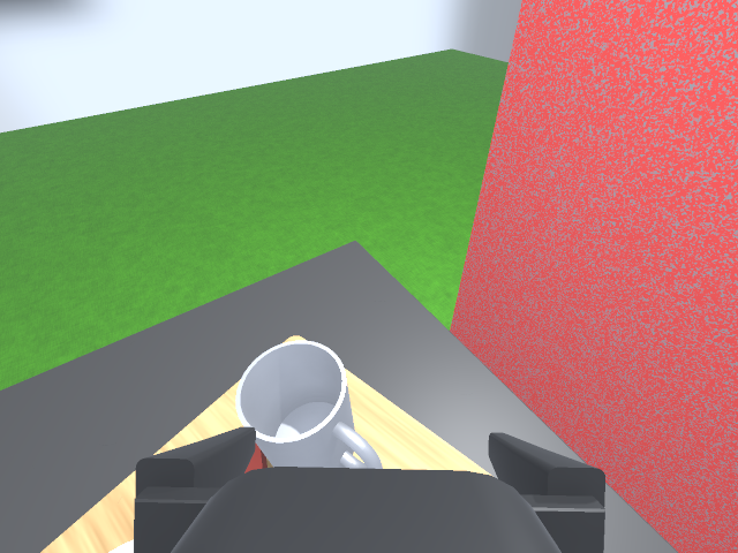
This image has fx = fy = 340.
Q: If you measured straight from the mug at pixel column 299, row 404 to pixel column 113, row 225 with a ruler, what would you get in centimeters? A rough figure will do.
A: 230
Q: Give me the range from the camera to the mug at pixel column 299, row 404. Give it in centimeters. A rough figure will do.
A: 32
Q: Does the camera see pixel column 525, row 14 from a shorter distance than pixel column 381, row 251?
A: Yes
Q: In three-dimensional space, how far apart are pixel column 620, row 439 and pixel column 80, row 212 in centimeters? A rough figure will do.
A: 284
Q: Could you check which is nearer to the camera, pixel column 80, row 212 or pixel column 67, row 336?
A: pixel column 67, row 336
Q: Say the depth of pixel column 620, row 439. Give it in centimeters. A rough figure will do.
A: 59
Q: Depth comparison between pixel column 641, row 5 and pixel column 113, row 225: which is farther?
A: pixel column 113, row 225
